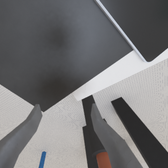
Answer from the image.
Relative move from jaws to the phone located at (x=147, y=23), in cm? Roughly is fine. right by 12 cm / up by 9 cm / forward by 8 cm
